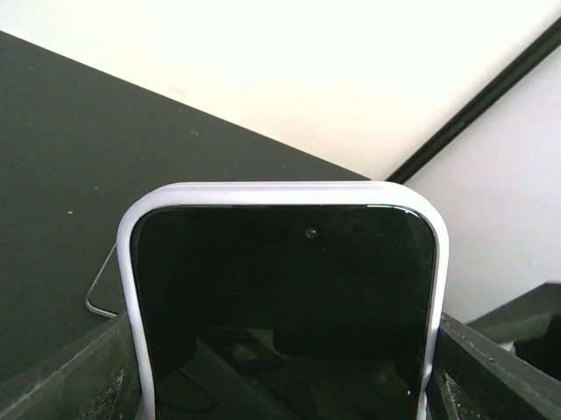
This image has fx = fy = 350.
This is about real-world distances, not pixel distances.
The distance from the spot at (173, 149) to the spot at (176, 81) is 5.6 inches.
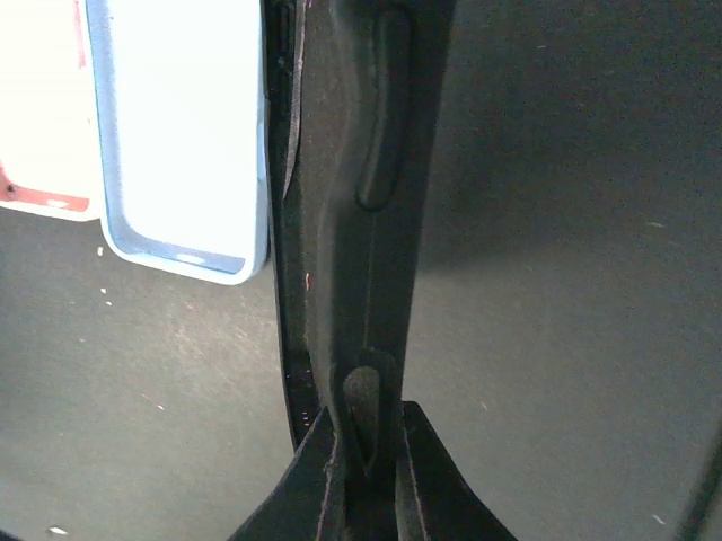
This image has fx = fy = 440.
The distance from the spot at (379, 411) to the spot at (475, 392) is 4.4 inches.
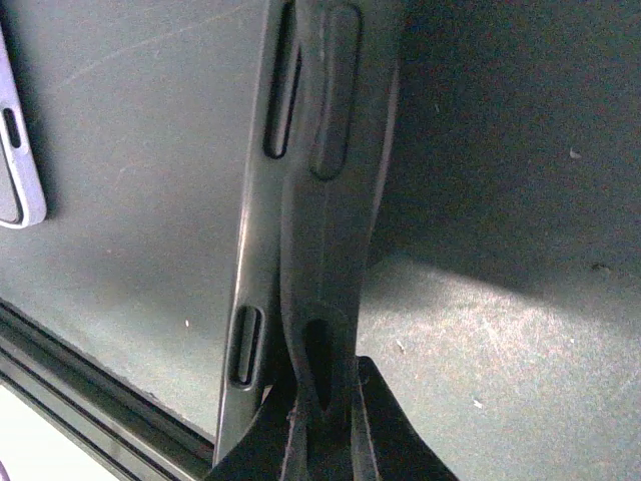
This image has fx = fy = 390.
The distance from the spot at (158, 238) to the spot at (138, 283) is 1.3 inches.
